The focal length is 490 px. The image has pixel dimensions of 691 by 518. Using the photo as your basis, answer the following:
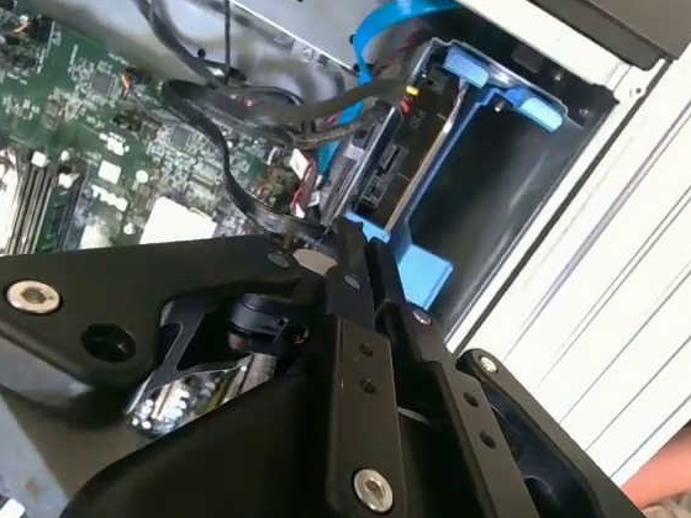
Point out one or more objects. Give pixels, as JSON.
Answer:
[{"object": "blue ribbon cable", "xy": [380, 27]}, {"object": "black disk wire", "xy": [230, 181]}]

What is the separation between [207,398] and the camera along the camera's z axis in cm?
39.4

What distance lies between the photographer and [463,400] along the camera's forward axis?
0.304 ft

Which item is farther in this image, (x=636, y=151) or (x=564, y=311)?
(x=564, y=311)

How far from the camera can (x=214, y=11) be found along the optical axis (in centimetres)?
32.1

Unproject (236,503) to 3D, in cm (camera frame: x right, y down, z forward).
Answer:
(-1.4, 3.2, 6.2)

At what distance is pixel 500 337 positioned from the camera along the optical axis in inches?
15.42

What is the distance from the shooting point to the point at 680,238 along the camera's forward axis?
1.156 ft

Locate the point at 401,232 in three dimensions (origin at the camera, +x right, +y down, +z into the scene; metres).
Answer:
(0.025, -0.012, 0.221)

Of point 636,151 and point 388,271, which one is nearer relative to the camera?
point 388,271

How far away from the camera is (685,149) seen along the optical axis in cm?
33.1

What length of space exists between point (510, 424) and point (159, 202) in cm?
30.3

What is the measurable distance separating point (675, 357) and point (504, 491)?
0.398 m

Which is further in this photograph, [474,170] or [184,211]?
[184,211]

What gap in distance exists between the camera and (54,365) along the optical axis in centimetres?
6.3

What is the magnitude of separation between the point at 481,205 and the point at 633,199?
16.0cm

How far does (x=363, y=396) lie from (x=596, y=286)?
13.58 inches

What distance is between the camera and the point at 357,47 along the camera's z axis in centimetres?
19.2
